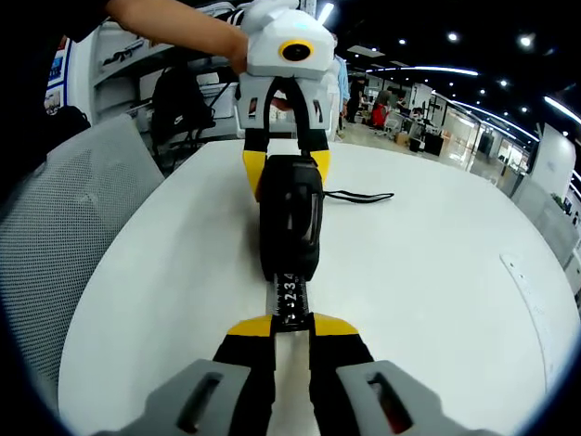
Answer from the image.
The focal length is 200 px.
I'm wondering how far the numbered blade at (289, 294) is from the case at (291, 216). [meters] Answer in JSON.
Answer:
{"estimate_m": 0.055}
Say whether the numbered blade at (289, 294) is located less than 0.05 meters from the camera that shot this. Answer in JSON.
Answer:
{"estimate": false}
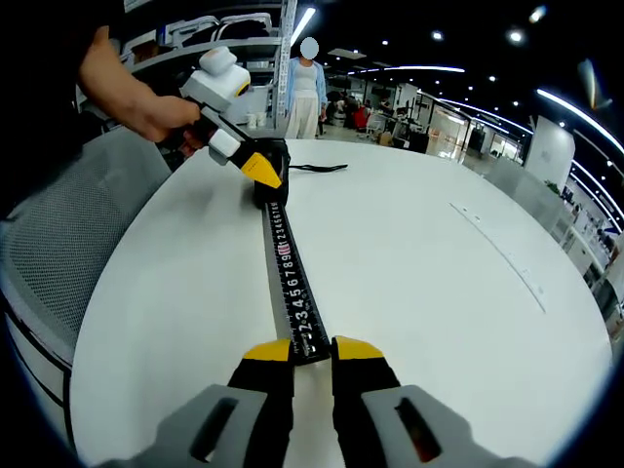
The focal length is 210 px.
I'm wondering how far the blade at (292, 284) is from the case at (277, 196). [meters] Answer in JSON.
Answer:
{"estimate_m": 0.136}
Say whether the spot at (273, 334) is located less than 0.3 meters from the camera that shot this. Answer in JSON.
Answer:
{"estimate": true}
